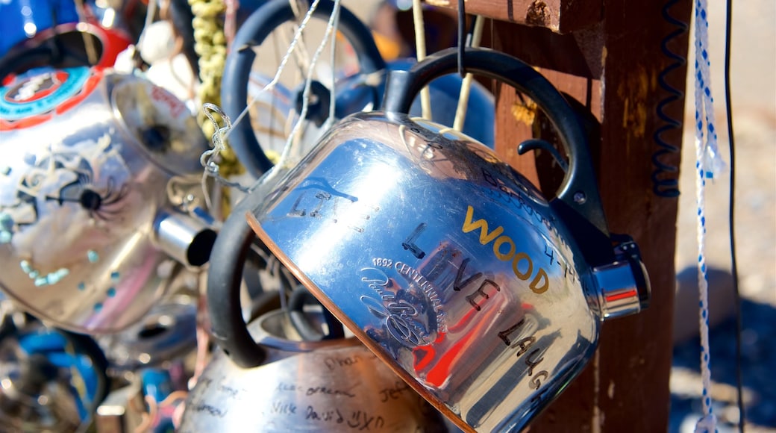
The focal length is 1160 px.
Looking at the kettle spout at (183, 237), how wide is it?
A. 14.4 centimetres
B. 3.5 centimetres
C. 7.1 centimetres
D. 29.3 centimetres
B.

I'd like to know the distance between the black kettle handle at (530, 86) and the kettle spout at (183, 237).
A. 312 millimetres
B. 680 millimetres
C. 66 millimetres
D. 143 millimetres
A.

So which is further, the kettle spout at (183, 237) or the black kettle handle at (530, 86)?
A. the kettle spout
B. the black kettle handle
A.

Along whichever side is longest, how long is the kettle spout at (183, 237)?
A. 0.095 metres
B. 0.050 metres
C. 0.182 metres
B.

